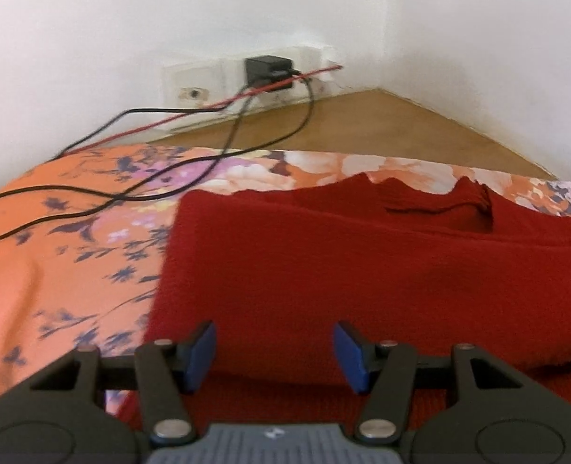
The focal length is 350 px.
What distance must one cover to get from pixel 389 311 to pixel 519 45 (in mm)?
477

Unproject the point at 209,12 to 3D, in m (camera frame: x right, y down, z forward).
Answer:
(-0.098, -0.293, 0.394)

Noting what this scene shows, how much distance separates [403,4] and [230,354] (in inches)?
24.92

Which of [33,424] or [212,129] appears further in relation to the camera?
[212,129]

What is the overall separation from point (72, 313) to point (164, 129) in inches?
11.83

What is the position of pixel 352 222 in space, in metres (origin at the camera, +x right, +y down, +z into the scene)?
(0.048, -0.007, 0.252)

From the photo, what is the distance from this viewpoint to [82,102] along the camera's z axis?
14.26 inches

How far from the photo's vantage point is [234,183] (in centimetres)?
34.6

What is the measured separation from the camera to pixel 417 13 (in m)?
0.501

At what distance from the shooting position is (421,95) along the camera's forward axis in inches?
22.79

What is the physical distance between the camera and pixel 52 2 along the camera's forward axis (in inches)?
10.47

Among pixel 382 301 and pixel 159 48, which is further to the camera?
pixel 159 48

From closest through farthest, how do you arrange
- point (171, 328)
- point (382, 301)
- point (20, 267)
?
point (171, 328), point (382, 301), point (20, 267)

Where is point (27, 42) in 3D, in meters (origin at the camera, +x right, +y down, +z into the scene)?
(-0.291, -0.221, 0.274)

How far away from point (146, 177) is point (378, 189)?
23.6cm

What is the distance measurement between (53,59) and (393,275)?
0.421 meters

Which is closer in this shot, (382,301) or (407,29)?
(382,301)

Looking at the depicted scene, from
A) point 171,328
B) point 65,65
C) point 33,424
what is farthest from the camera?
point 65,65

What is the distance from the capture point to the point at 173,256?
0.221 m

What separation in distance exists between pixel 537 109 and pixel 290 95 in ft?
1.293

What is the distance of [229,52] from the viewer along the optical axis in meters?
0.444

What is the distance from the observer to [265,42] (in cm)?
46.6

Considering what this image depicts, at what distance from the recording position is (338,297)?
0.200m
